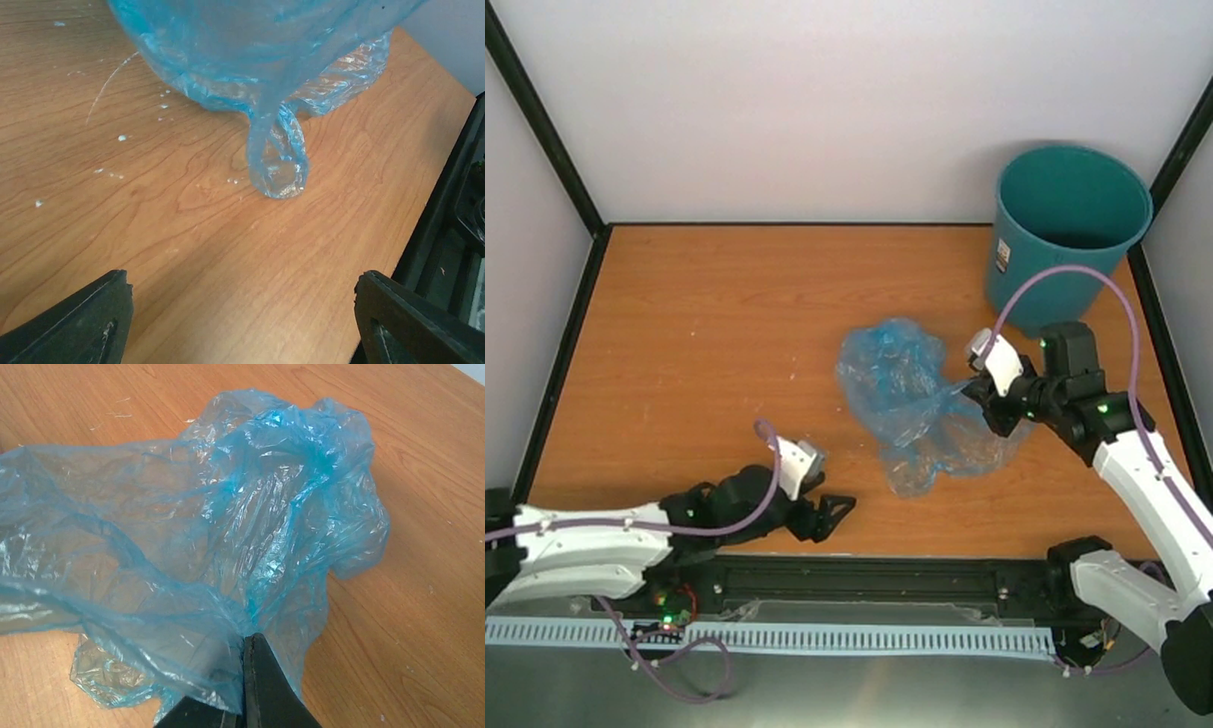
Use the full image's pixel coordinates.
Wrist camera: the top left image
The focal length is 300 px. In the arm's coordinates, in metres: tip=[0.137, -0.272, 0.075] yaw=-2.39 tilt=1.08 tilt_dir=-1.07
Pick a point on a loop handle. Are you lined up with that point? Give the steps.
Loop handle: pixel (279, 156)
Going straight down, the gripper lands at: (187, 321)
Error right in the image ≈ 0.058 m
Error up in the image ≈ 0.121 m
Image right, in the arm's axes = (cos(yaw), sin(yaw)) = (cos(-2.39), sin(-2.39)) = (-0.731, -0.683)
Image up, in the arm's axes = (-sin(yaw), cos(yaw)) = (0.683, -0.731)
Move = error right · image right + error up · image up = 0.058 · (-0.731, -0.683) + 0.121 · (0.683, -0.731) = (0.040, -0.128) m
Goal = tip + move = (0.137, -0.272) + (0.040, -0.128) = (0.177, -0.400) m
Length of the move = √(0.040² + (-0.128)²) = 0.134 m
Lined up (within 0.02 m)? 0.134 ≥ 0.02, so no
